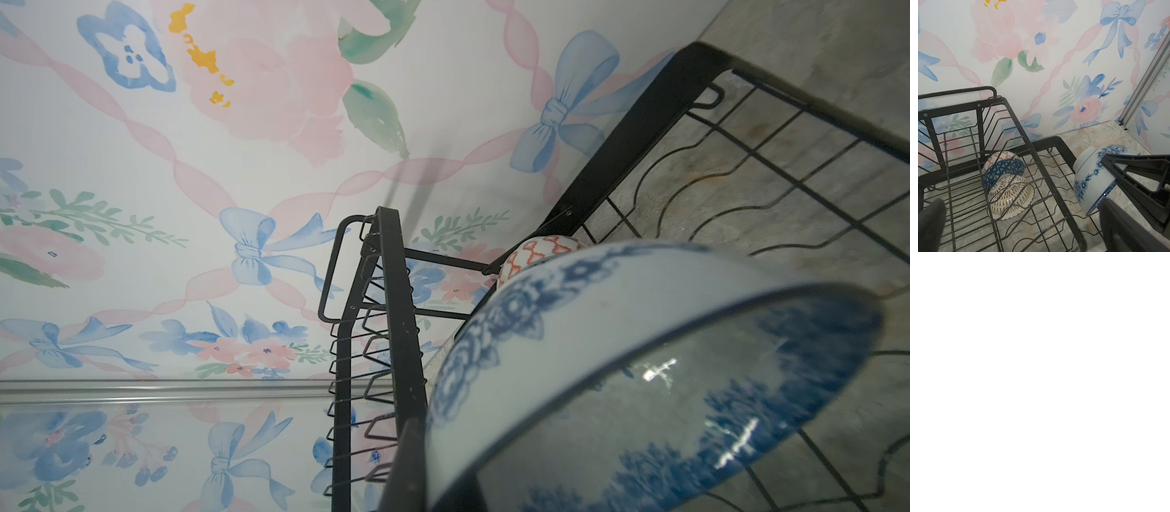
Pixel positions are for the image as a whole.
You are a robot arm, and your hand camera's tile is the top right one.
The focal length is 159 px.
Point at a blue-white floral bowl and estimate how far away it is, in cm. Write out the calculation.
Position in the image: (1090, 181)
Endpoints: (1077, 157), (1114, 186)
Span in the image = √((1114 − 1077)² + (186 − 157)²) = 47 px
True span ≈ 6.1 cm
Distance from the camera = focal length × true span / span in the image = 159 × 6.1 / 47 = 20.6 cm
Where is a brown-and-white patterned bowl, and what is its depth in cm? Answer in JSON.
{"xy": [1010, 198], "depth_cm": 34.1}
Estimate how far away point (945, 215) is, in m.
0.092
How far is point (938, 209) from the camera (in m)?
0.086
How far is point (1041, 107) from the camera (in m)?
0.527
